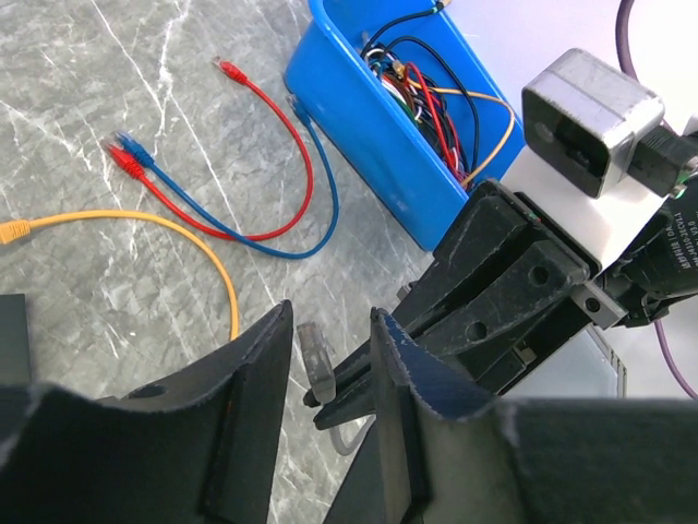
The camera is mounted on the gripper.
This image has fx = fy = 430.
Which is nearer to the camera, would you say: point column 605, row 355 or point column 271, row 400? point column 271, row 400
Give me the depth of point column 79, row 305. 0.340m
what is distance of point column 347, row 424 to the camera 0.465m
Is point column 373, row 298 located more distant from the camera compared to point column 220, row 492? yes
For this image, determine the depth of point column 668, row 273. 0.207m
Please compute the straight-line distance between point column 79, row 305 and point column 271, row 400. 0.301m
